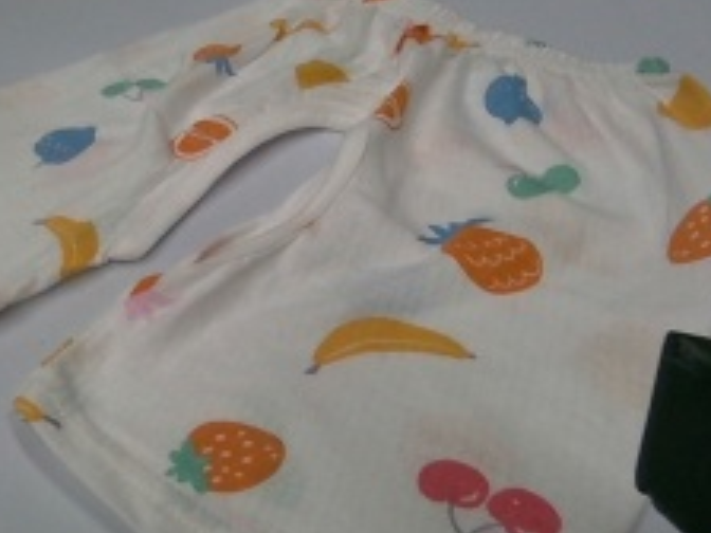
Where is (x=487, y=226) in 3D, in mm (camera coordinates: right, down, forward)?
(44, -13, 248)

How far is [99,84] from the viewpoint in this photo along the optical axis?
12.97 inches

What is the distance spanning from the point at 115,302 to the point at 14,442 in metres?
0.055

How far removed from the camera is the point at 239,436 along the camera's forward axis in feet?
0.605

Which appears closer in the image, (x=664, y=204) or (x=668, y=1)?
(x=664, y=204)

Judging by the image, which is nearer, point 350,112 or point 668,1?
point 350,112

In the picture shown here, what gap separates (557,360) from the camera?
207 millimetres

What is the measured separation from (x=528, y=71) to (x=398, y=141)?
3.07 inches

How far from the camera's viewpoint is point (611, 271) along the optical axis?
0.774 feet

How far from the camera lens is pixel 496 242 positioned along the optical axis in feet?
0.783

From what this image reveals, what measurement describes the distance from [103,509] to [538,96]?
0.761 feet

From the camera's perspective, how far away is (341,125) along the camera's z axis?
296 mm

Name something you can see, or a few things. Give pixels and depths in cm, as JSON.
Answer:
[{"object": "shorts", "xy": [401, 296], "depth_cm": 22.1}]

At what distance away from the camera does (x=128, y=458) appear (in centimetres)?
17.7

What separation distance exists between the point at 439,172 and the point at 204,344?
0.379ft

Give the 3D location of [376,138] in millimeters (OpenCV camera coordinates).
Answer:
(7, -48, 267)

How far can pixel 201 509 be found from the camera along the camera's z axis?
0.168 m

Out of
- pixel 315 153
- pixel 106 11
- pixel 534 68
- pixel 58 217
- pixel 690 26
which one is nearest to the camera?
pixel 58 217
